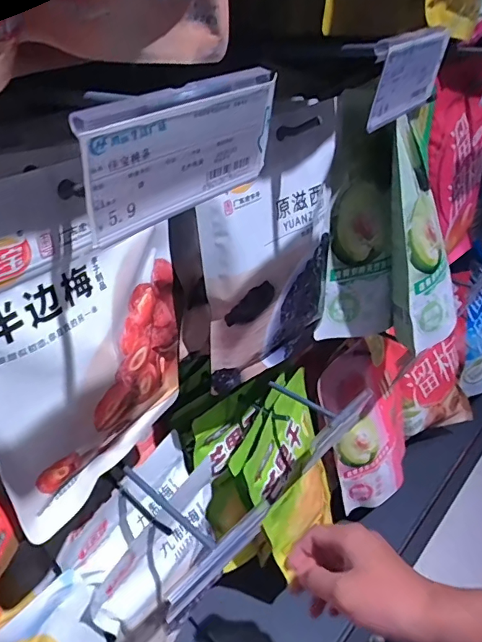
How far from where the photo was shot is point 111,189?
5.91 inches

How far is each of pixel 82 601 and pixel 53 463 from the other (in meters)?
0.171

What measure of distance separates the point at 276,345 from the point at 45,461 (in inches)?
8.60

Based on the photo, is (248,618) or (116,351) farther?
(248,618)

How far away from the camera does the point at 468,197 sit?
25.67 inches

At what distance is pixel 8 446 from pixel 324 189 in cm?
30.1

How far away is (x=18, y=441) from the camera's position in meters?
0.272

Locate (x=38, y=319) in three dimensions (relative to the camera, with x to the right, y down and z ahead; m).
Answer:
(-0.106, -0.001, 0.252)

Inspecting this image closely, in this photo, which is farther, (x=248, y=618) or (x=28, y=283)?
(x=248, y=618)

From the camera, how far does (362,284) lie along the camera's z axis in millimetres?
501

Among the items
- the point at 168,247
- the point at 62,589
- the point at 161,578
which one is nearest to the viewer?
the point at 168,247

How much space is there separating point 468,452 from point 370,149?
642mm

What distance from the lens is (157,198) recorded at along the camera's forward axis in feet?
0.558

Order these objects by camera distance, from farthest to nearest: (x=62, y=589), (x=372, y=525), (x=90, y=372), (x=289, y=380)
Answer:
(x=372, y=525), (x=289, y=380), (x=62, y=589), (x=90, y=372)

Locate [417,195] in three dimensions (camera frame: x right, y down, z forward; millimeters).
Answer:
(160, -113, 432)

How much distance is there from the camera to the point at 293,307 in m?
0.419

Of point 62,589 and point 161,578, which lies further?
point 161,578

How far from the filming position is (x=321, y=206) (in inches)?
15.92

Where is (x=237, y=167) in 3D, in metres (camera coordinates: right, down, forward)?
(-0.001, -0.062, 0.194)

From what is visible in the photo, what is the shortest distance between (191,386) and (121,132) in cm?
45.0

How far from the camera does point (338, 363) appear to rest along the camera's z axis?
24.14 inches

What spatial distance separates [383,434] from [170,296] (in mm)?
440

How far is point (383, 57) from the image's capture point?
9.18 inches
